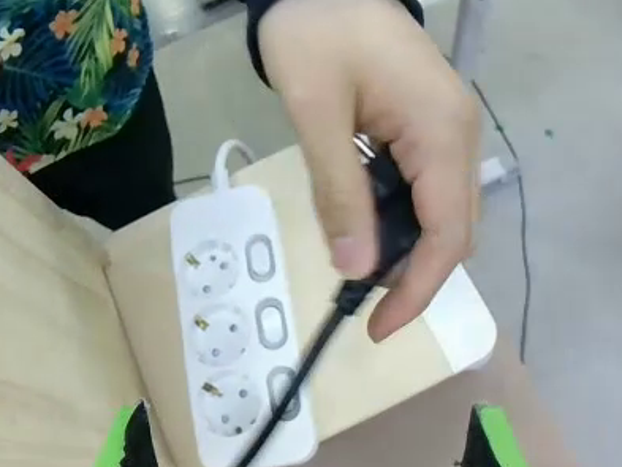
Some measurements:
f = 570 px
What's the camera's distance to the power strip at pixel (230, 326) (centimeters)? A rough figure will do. 37
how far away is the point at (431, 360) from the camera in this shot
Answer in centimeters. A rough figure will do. 35
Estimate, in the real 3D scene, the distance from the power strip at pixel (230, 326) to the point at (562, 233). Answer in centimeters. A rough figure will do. 121
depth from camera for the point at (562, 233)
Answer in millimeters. 1360
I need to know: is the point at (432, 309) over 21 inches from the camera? Nope.
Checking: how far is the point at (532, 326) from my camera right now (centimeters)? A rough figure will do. 127
